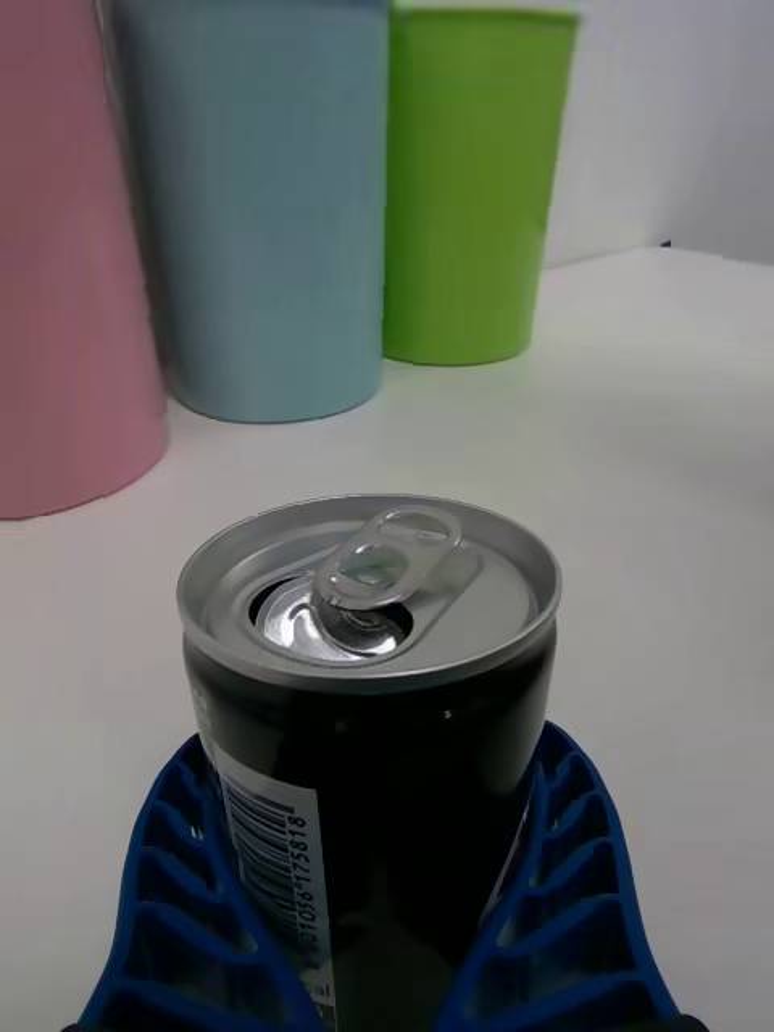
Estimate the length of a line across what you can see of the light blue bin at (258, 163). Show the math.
Real size: about 14.0 cm
Edge pixels: (142, 211), (382, 211)
Apparent size = 382 - 142 = 240 px
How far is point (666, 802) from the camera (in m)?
0.194
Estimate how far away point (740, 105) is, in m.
0.830
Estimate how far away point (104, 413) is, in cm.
32.0
